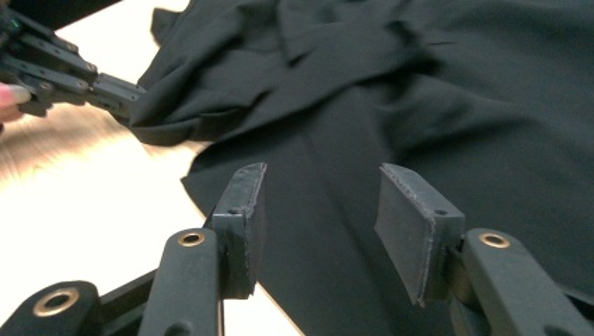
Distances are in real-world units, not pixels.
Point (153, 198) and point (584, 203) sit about 0.280 m from each other.
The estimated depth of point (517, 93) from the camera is 0.227 m.
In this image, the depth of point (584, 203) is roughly 0.171 m.
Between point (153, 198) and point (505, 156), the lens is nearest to point (505, 156).
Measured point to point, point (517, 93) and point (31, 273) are 0.369 m apart.
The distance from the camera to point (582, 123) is 0.202 m.
